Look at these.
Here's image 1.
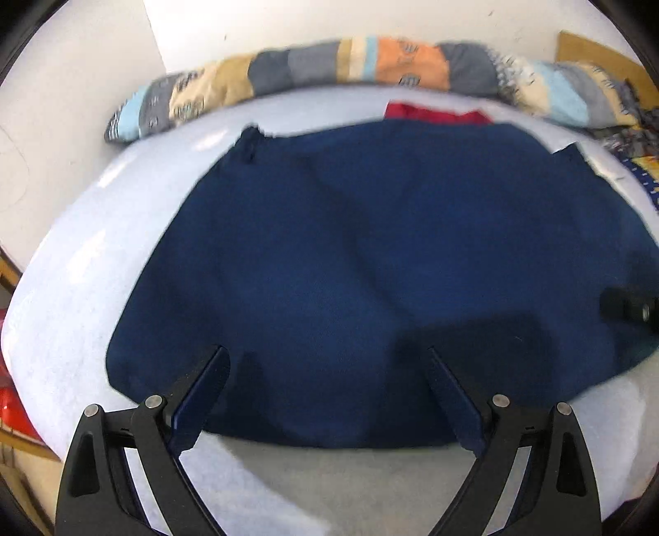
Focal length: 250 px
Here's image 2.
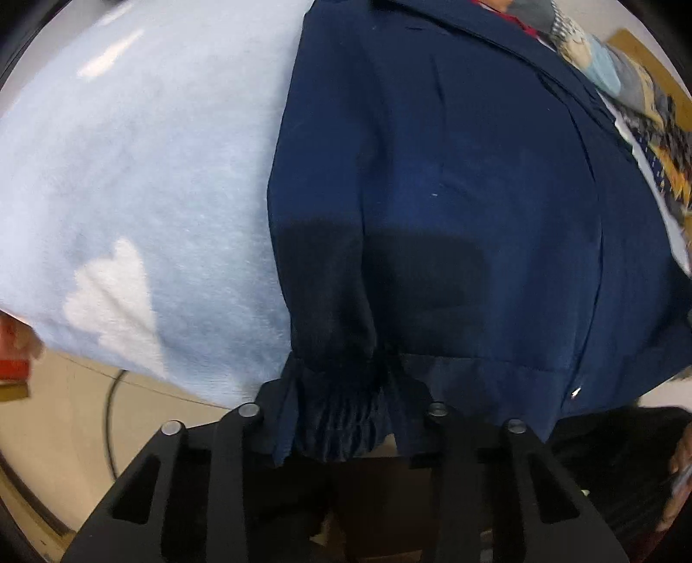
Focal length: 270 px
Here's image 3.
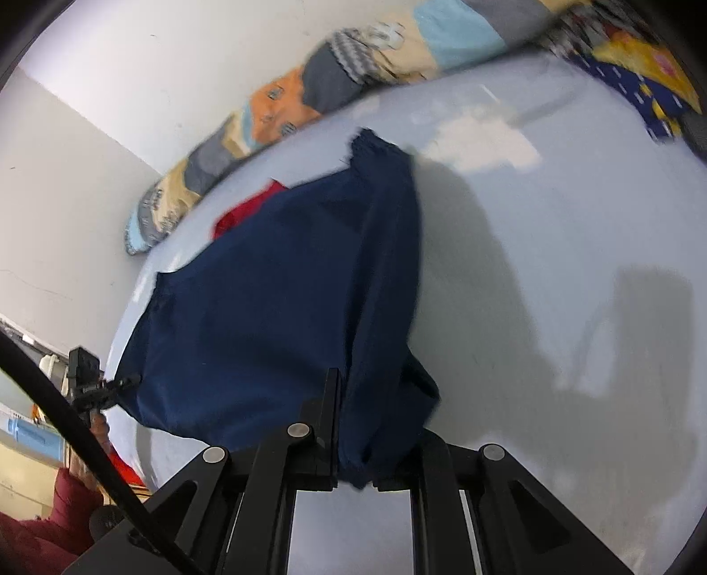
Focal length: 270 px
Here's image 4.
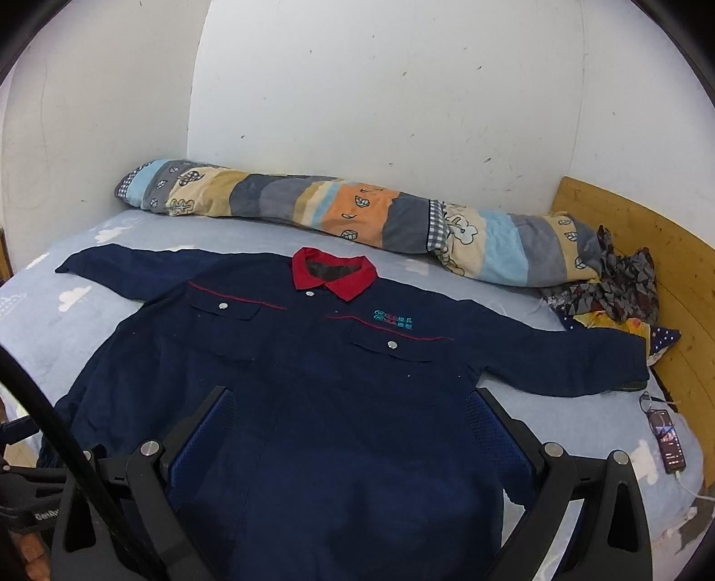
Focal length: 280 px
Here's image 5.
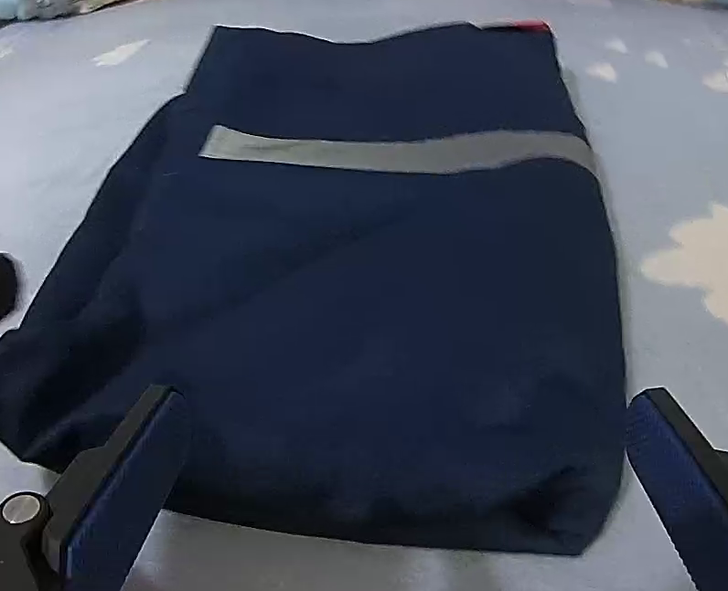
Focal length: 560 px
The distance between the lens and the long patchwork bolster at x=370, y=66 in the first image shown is 432 millimeters.
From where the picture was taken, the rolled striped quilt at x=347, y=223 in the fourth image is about 748 millimeters away.
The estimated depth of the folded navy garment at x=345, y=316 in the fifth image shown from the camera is 234 millimeters.
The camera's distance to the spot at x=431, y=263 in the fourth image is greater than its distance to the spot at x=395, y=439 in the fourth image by 506 millimeters.
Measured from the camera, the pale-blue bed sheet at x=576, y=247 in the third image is 131 millimeters away.
